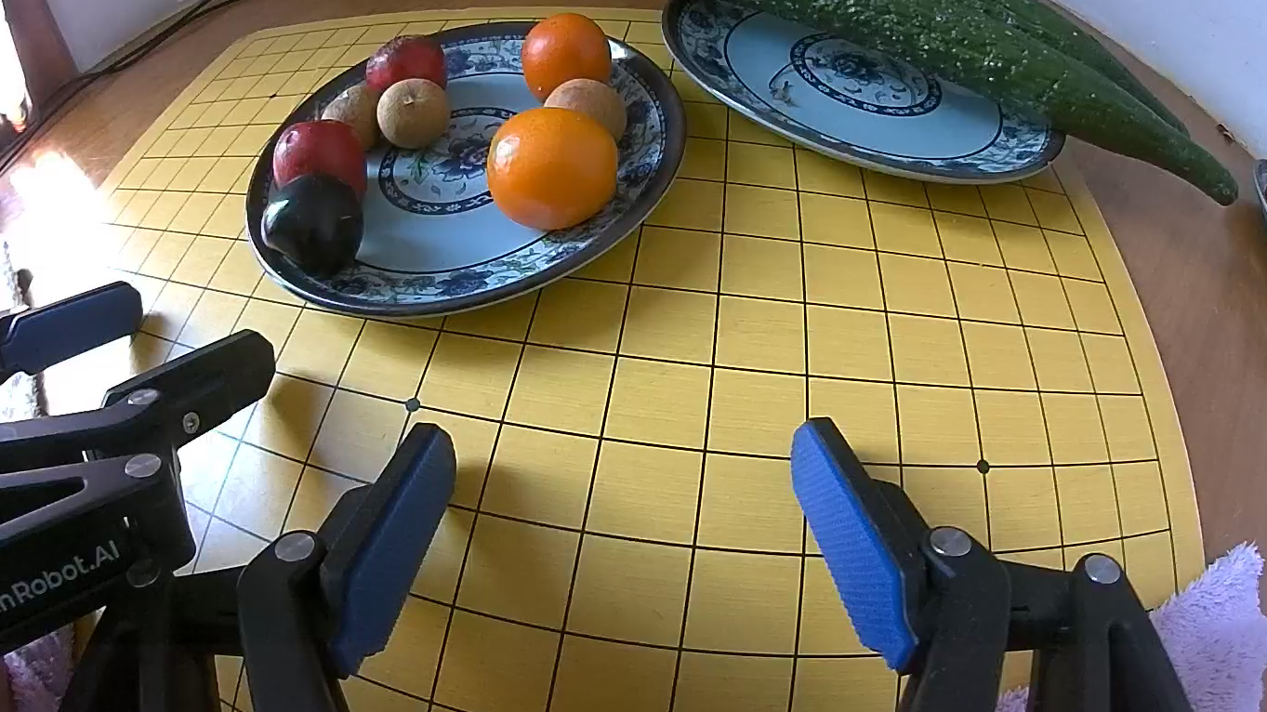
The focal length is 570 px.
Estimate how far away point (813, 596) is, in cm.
10.1
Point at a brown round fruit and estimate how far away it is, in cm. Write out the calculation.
Location: (589, 98)
Edges: (559, 86), (625, 121)
Apparent size = √((625 − 559)² + (121 − 86)²) = 75 px
Physical size ≈ 2.2 cm
Depth = focal length × physical size / apparent size = 570 × 2.2 / 75 = 16.7 cm
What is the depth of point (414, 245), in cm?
15.8
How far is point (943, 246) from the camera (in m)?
0.159
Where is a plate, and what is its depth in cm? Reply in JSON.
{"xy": [440, 248], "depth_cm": 15.7}
